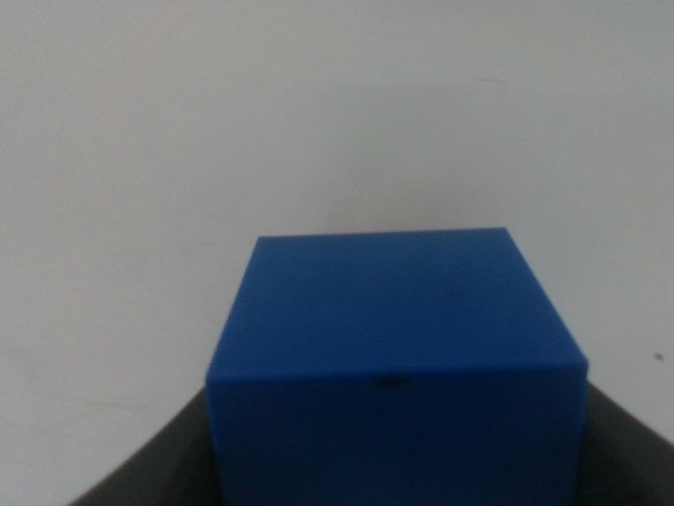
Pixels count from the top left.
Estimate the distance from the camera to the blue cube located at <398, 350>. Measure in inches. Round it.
Maybe 5 inches.

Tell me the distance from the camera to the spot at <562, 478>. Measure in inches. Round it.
Somewhere near 4 inches.

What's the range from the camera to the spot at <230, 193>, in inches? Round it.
Its depth is about 11 inches.

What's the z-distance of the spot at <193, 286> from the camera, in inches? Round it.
The camera is 11 inches from the spot at <193, 286>.

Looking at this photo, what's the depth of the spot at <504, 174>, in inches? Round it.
It's 11 inches away.

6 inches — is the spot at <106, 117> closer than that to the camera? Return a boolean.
false

